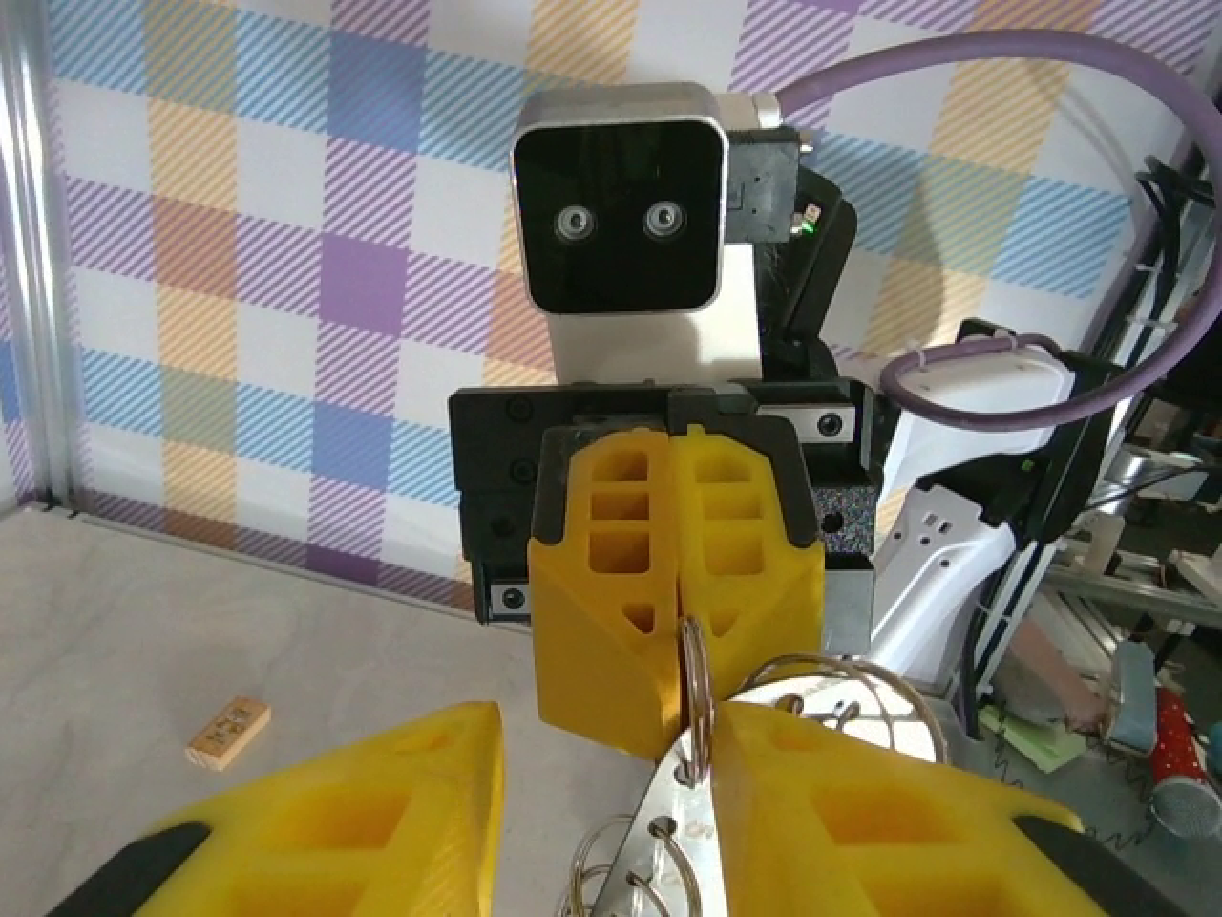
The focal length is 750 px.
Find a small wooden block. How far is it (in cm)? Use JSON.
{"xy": [231, 730], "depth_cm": 56.8}
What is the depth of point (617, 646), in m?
0.110
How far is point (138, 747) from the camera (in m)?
0.553
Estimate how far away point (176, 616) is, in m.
0.691
